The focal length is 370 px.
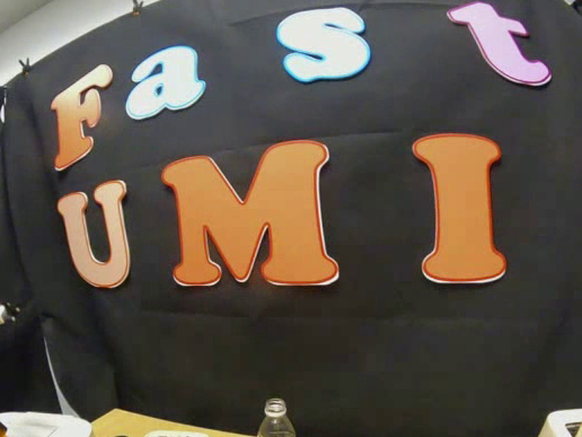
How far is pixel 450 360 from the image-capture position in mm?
586

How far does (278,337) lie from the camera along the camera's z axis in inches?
26.83

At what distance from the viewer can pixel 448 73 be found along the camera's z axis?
63.7 cm

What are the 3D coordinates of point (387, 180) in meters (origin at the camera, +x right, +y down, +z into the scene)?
(0.177, -0.085, 0.648)

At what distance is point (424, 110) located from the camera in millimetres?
643

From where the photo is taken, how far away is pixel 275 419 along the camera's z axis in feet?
1.412

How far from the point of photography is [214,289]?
72.3 centimetres

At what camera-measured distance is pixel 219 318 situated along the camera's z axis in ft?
2.354

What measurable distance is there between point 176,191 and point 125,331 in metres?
0.420

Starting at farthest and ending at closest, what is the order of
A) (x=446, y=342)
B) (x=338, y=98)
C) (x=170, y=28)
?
(x=170, y=28) → (x=338, y=98) → (x=446, y=342)

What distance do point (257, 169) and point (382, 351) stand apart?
0.462 m

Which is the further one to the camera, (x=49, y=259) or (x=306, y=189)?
(x=49, y=259)

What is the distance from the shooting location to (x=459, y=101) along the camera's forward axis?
62.8 centimetres

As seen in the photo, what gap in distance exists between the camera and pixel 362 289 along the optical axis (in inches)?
25.37

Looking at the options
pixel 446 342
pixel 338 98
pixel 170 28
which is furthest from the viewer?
pixel 170 28

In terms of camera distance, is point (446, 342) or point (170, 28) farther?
point (170, 28)

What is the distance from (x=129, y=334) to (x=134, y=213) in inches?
13.54

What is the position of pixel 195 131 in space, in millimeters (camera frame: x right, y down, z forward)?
(-198, -222, 753)

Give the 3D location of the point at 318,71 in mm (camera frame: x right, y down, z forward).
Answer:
(67, -350, 697)

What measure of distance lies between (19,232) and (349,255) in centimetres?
91.7

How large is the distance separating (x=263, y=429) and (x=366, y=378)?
0.271 m

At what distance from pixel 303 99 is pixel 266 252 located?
35.7cm
